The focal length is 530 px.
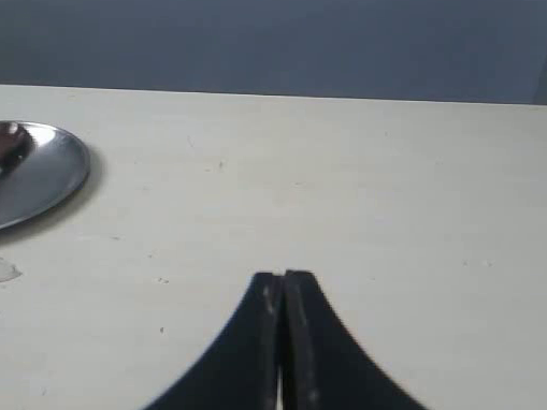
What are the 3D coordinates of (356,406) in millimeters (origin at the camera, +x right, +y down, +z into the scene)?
(11, 26, 70)

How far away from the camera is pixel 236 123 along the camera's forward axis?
62.3cm

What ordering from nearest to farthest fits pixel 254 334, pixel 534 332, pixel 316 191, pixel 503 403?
pixel 254 334 → pixel 503 403 → pixel 534 332 → pixel 316 191

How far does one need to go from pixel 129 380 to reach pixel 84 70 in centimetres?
69.7

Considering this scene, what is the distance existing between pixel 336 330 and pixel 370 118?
57.5cm

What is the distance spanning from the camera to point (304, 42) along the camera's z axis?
0.889 meters

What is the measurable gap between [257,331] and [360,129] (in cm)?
55.0

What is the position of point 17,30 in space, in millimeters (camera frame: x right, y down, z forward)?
(-417, -286, 866)

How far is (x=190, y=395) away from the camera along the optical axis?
72 millimetres

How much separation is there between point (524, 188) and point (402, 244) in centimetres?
16.7

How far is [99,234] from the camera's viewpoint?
0.460 meters

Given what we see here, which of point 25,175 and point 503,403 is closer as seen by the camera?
point 503,403

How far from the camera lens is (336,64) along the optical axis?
91.5cm

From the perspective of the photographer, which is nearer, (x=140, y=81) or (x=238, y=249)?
(x=238, y=249)

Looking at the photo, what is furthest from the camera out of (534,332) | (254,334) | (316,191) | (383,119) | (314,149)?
(383,119)

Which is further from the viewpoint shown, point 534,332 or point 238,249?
point 238,249

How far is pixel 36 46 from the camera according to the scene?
0.882 metres

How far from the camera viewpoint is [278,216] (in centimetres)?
48.2

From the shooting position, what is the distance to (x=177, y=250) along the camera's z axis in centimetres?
44.4

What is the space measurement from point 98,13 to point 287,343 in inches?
34.44

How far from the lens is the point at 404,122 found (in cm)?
63.4

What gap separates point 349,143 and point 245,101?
0.159 meters

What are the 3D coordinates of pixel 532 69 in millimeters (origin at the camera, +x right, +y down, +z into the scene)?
(470, -247, 942)
